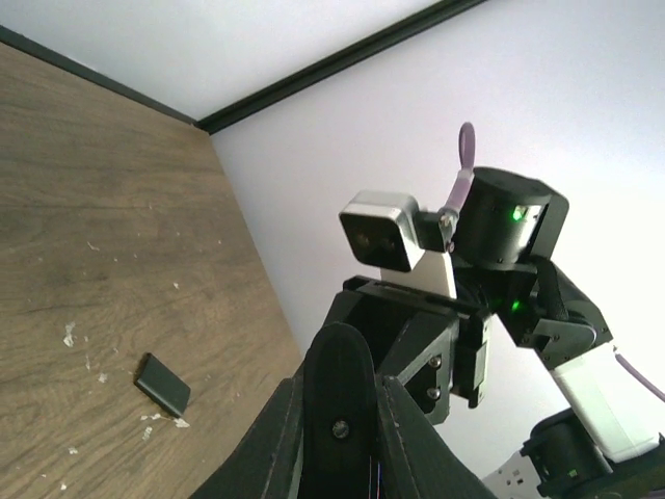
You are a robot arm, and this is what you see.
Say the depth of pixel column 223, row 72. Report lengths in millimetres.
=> 701mm.
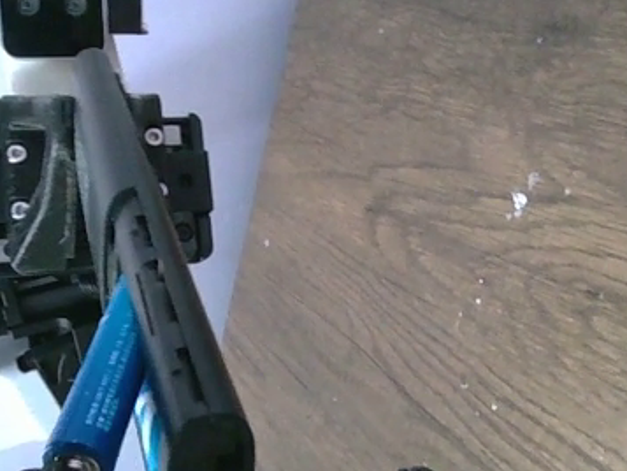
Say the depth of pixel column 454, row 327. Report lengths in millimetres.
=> 429mm.
